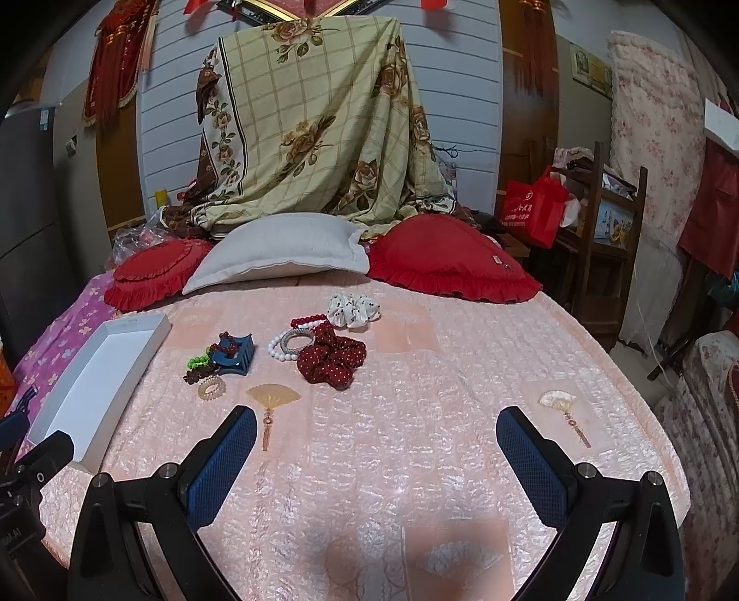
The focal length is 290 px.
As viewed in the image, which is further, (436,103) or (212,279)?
(436,103)

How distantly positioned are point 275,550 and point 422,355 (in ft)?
1.05

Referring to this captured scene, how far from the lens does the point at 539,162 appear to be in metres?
1.03

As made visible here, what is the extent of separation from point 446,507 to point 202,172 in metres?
1.28

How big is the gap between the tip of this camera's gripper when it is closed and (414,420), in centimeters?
20.9

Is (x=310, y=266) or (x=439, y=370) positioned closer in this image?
(x=439, y=370)

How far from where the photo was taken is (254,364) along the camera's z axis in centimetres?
39.3

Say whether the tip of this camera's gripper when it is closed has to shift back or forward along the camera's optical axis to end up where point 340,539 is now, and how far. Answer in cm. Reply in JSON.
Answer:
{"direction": "forward", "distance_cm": 7.2}

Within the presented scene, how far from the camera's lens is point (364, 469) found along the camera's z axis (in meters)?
0.27

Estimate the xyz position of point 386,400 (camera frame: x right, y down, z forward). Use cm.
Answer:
(1.8, 8.9, 34.6)

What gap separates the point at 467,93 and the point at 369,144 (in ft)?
1.92

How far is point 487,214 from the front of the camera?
1.25 metres

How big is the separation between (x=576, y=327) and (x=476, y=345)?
244mm

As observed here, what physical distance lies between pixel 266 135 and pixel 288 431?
1.10 m

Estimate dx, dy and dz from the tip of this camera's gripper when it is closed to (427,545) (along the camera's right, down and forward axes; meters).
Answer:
(0.048, 0.156, 0.066)

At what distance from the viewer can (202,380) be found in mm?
362

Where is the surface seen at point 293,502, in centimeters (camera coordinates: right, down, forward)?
(-7.6, 16.8, 23.0)

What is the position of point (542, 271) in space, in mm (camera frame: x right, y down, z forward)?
(787, -260, 1123)

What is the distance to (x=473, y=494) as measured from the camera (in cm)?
23.5

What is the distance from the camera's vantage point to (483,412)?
0.32 metres

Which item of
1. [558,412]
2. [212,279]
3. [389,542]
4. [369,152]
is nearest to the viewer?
[389,542]

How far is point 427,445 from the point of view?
28.9 centimetres

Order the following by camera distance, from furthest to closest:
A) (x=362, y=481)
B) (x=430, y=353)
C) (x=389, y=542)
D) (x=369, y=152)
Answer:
(x=369, y=152)
(x=430, y=353)
(x=362, y=481)
(x=389, y=542)

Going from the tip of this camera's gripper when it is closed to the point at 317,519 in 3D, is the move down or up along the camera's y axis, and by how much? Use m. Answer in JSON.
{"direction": "down", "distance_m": 0.141}

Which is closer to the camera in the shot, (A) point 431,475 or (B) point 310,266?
(A) point 431,475

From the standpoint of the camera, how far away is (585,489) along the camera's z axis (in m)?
0.05

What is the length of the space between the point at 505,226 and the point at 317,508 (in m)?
1.33
